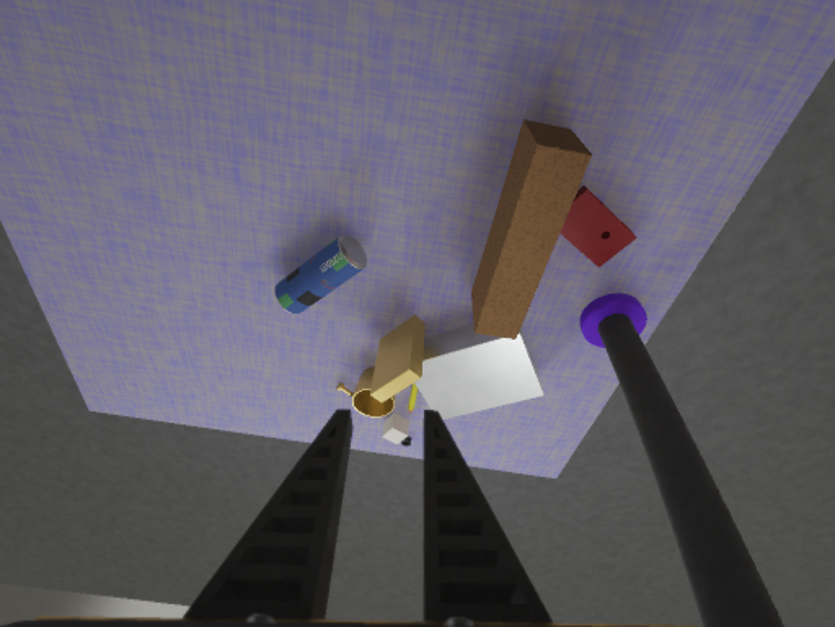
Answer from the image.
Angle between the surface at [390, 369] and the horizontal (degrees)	89
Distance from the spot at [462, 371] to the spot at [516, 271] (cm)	21.4
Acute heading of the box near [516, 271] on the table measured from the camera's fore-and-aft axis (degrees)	6
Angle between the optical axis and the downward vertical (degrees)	38
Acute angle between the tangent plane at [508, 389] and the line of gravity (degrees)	90
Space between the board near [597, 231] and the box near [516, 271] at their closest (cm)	1.2
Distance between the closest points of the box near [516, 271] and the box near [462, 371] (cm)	2.5
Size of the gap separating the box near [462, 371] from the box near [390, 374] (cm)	1.1
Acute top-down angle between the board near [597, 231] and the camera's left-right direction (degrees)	39
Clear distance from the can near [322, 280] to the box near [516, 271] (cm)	15.3
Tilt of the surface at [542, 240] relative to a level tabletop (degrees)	0
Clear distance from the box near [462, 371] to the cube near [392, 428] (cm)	8.6
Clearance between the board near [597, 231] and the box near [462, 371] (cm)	12.8
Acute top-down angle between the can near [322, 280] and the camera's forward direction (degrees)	48
